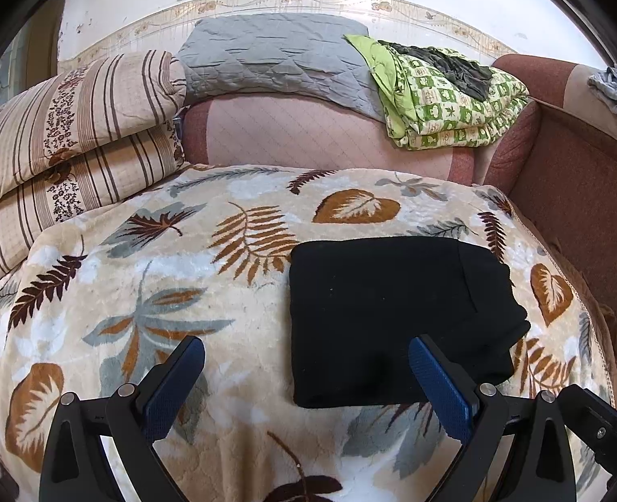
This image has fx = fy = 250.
shallower of the pants near (392, 316) and the grey quilt near (275, 65) - The pants
camera depth of the folded green checked blanket near (453, 106) - 40.7 centimeters
which nearer pixel (360, 419) or the leaf-patterned blanket near (141, 272) - Pixel (360, 419)
